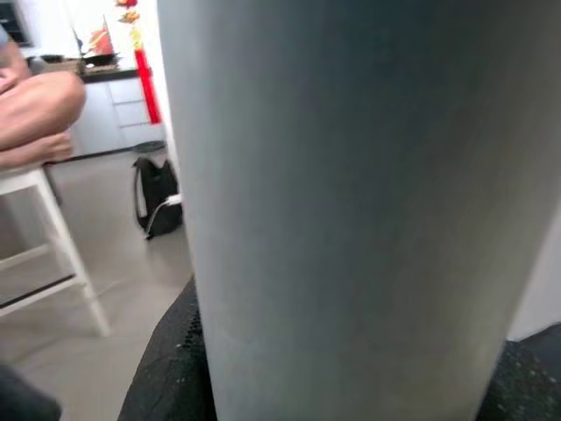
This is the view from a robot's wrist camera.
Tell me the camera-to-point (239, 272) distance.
The depth of point (239, 272) is 55mm.
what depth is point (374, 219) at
Along the camera's viewing axis, point (374, 219) is 46mm out.
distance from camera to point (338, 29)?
From the lens, point (338, 29) is about 40mm away.
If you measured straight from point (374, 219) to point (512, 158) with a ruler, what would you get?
From point (374, 219) to point (512, 158) it is 19mm.
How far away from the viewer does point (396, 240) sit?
Relative to the camera, point (396, 240) sits at a depth of 47mm.
